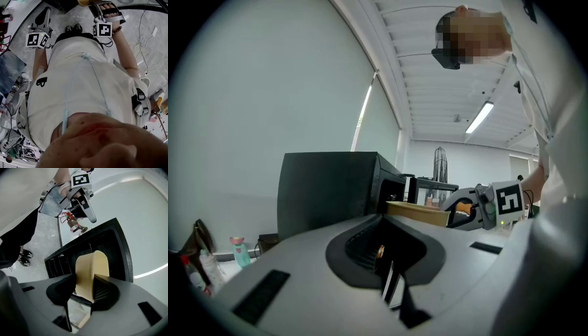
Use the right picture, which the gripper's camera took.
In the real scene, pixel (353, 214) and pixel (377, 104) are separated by 5 ft, point to point.
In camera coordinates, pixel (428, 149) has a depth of 11 ft.
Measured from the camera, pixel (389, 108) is 6 ft away.
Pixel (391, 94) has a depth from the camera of 5 ft.
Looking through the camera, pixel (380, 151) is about 6 ft away.
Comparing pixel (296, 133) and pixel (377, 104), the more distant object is pixel (377, 104).
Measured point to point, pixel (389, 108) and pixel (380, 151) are 3 ft apart.
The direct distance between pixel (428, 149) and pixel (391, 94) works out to 8 ft.
